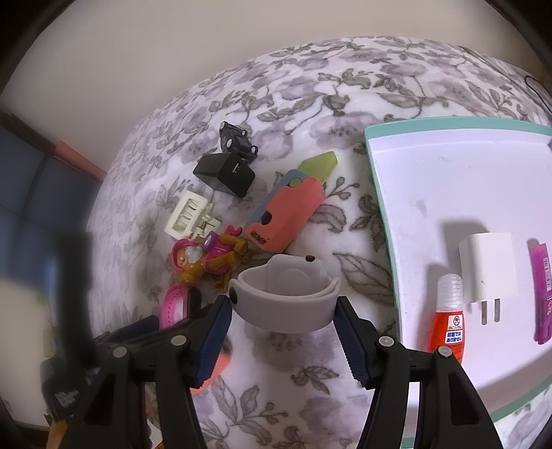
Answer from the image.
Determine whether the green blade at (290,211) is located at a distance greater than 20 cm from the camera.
no
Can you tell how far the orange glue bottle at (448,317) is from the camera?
approximately 8.9 cm
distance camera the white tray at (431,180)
approximately 13.1 cm
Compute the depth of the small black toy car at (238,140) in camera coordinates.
approximately 20.4 cm
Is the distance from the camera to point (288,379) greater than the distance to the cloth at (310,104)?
no
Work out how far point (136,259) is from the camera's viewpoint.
approximately 26.2 cm
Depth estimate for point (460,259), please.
approximately 10.9 cm
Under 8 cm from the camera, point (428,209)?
no
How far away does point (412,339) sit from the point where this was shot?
approximately 11.0 cm
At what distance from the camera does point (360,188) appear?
approximately 15.9 cm
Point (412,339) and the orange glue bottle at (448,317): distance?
approximately 3.0 cm
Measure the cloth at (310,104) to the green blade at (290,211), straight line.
approximately 15.1 cm
